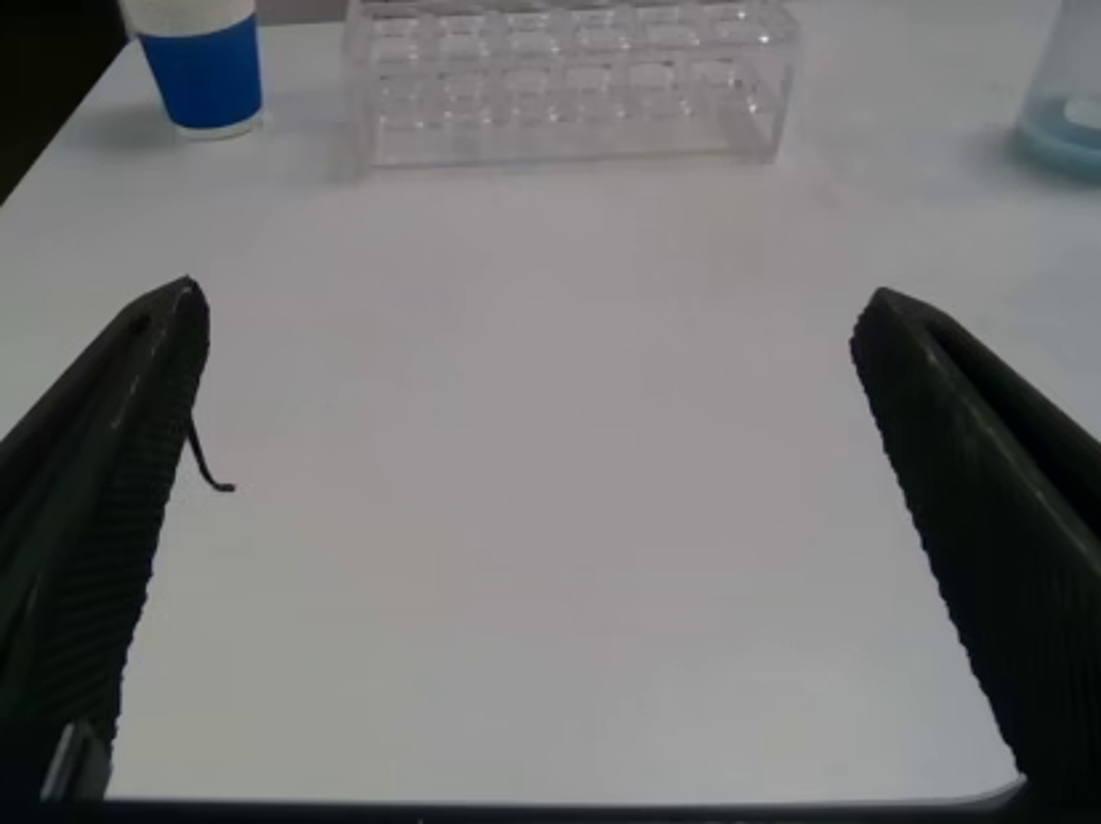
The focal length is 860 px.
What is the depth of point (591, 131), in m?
0.484
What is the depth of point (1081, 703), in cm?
7.3
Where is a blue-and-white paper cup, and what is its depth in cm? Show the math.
Position in the image: (195, 25)
Edges: (145, 50), (257, 43)
Size in the image = sqrt((257 - 145)**2 + (50 - 43)**2) = 112 px
Physical size ~ 6.3 cm
Depth = focal length * physical size / size in the image = 860 * 6.3 / 112 = 48.4 cm
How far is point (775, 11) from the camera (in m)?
0.460
